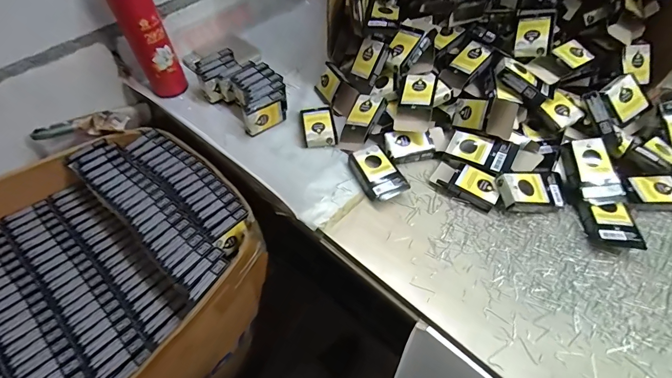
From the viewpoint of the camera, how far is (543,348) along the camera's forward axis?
0.396 m

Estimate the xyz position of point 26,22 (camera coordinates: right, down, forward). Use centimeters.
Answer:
(-50.3, -27.1, 56.9)

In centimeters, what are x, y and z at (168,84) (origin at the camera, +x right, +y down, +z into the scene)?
(-31.5, -19.6, 65.8)

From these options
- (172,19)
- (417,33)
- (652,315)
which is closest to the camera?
(652,315)

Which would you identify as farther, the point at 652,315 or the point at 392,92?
the point at 392,92

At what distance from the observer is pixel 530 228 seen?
0.494 meters

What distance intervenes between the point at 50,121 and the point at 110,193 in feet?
0.663

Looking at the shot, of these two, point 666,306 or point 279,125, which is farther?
point 279,125

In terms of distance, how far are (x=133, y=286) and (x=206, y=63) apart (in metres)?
0.401

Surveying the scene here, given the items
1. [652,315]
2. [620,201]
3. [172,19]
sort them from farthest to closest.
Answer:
[172,19], [620,201], [652,315]

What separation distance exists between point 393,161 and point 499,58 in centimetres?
24.8

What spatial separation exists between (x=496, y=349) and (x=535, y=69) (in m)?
0.434

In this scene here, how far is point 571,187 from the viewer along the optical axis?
0.514 m

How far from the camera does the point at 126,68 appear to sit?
66.7cm

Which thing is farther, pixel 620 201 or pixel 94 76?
pixel 94 76

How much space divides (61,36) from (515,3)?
80.7 centimetres

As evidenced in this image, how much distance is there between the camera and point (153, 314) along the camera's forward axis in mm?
500

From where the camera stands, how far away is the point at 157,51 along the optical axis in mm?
604

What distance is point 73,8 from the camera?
60.6 cm

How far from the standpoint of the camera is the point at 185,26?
2.326ft

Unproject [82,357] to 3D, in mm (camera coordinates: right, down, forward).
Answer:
(-335, 223, 462)

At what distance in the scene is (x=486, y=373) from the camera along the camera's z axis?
385mm

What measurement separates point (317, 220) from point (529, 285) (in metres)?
0.289
